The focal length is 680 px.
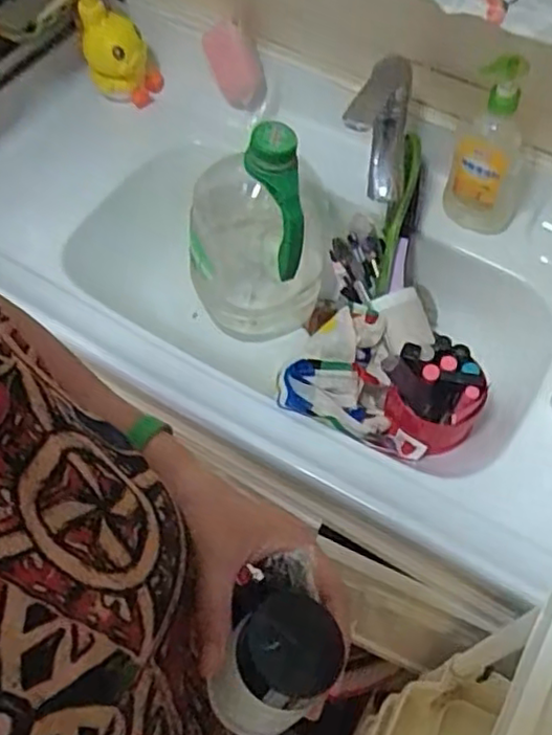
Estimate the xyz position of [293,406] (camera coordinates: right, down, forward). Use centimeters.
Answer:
(1.9, 4.1, 70.6)

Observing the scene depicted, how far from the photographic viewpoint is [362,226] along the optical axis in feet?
2.85

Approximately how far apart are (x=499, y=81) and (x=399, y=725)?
0.65 metres

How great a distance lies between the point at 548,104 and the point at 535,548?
0.45 meters

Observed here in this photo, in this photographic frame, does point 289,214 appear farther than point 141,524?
Yes

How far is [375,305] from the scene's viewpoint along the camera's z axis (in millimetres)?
786

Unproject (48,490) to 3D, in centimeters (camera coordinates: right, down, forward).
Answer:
(-9.0, 4.9, 27.5)

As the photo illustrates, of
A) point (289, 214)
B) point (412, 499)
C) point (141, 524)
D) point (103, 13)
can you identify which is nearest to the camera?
point (141, 524)

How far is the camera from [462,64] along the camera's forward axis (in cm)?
70.6

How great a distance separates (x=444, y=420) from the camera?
0.70 m

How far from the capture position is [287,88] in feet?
2.96

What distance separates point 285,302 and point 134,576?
59.5 centimetres

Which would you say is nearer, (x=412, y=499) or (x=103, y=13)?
(x=412, y=499)

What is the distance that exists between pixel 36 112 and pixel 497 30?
68.9 cm

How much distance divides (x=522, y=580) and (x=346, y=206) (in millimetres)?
503

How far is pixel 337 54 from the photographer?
0.82 meters

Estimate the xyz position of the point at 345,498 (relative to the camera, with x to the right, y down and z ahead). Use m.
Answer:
(0.066, 0.125, 0.641)

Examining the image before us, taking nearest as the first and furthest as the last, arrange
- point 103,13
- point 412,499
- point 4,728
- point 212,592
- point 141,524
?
1. point 4,728
2. point 141,524
3. point 212,592
4. point 412,499
5. point 103,13

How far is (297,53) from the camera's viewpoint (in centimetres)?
85.6

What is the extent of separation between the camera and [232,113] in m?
0.92

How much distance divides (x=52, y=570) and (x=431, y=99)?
28.29 inches

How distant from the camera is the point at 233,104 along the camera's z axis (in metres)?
0.91

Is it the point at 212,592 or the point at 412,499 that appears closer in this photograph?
the point at 212,592
